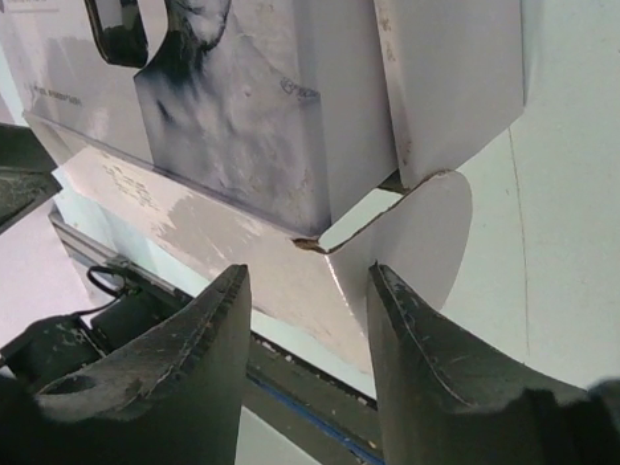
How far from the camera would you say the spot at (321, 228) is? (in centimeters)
Around 14.2 cm.
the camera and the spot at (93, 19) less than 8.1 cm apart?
no
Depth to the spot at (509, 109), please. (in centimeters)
Roughly 17.5 cm.
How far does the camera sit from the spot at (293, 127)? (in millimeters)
The camera is 133 mm from the spot at (293, 127).
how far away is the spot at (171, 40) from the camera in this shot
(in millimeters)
It's about 160 mm away.
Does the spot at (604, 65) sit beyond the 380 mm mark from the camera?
no
